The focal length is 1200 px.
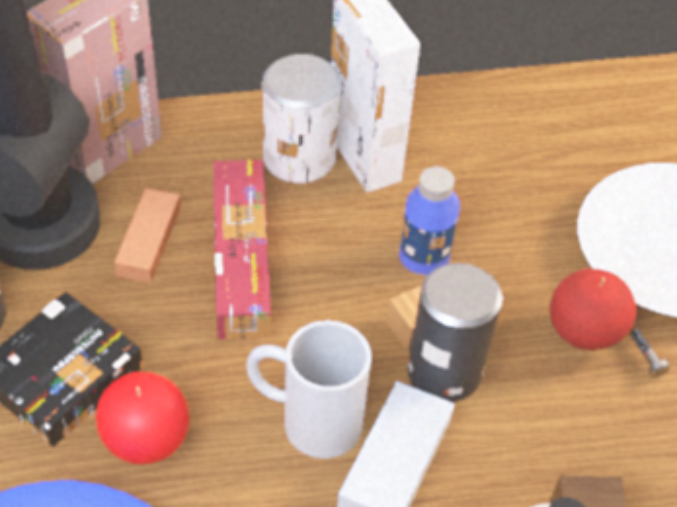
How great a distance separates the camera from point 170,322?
1106 millimetres

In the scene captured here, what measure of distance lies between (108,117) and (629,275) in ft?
1.708

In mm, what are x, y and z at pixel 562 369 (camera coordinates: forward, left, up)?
(1094, -200, -105)

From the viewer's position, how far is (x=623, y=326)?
1.068 meters

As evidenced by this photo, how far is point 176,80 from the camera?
2242mm

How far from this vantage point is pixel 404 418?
1019 millimetres

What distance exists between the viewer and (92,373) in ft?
3.369

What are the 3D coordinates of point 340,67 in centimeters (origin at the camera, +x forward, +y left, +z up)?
(117.8, -0.1, 17.9)

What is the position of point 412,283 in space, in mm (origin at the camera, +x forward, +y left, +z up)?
(1148, -70, -29)

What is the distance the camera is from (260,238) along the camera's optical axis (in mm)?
1124

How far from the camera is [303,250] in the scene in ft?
3.831

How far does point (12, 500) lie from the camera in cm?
96.0

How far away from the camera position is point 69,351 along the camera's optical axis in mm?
1040
